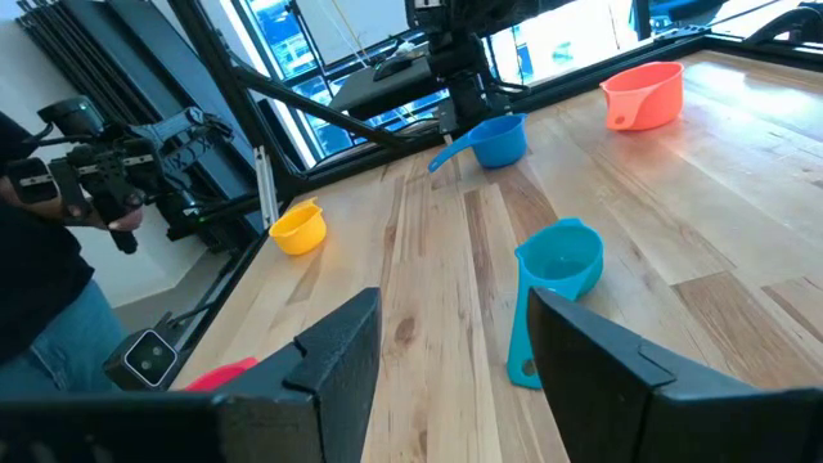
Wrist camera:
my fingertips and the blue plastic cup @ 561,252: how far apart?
About 23.9 centimetres.
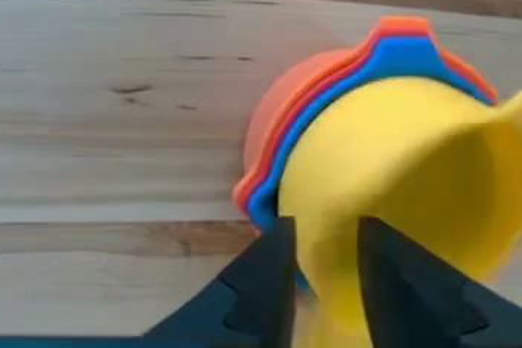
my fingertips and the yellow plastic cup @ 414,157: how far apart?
About 2.6 centimetres.
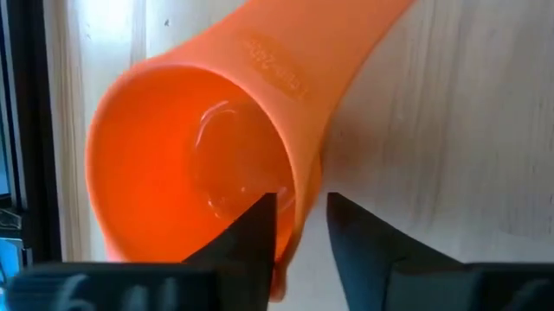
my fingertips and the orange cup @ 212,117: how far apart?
About 6.1 centimetres.
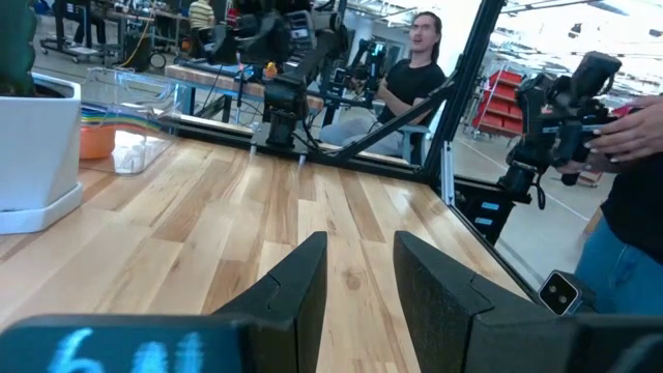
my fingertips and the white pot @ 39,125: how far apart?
About 35.5 centimetres.
